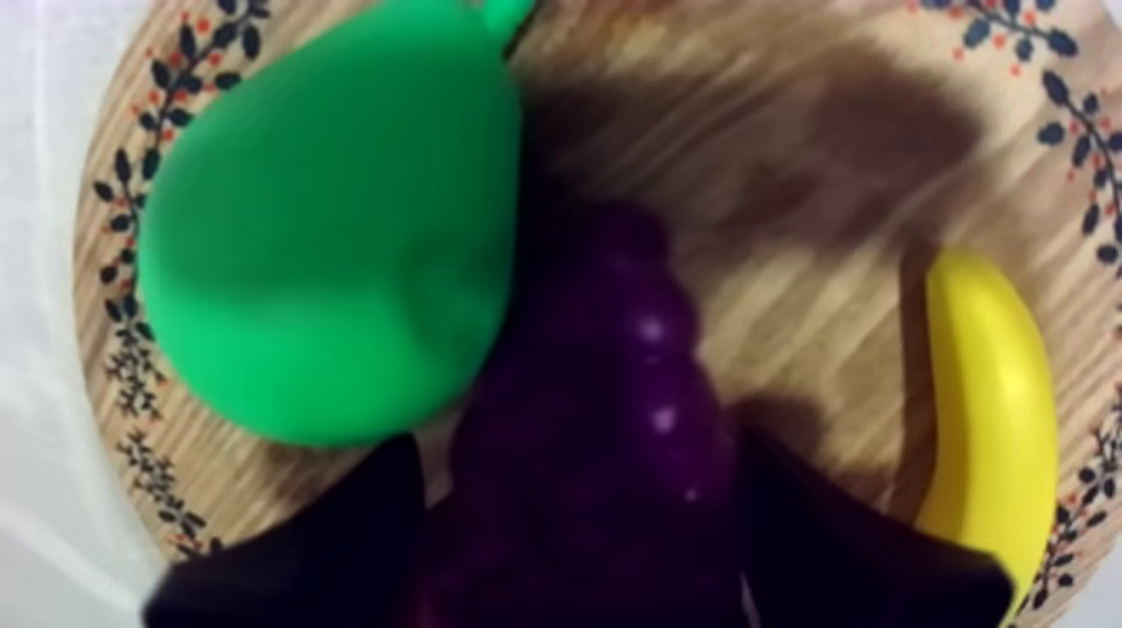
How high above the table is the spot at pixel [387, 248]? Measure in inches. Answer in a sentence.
Its height is 2.1 inches.
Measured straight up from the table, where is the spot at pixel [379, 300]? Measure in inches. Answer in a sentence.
It's 2.2 inches up.
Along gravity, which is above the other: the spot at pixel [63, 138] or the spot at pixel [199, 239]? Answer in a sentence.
The spot at pixel [199, 239] is higher.
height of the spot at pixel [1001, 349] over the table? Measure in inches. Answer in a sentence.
It's 1.1 inches up.
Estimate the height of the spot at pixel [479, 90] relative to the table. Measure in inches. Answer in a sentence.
Its height is 1.3 inches.
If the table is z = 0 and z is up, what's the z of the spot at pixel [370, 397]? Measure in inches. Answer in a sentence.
It's 2.2 inches up.
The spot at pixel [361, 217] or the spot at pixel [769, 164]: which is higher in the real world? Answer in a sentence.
The spot at pixel [361, 217] is higher.
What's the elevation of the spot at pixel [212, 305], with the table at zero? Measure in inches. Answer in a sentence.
Its height is 2.5 inches.
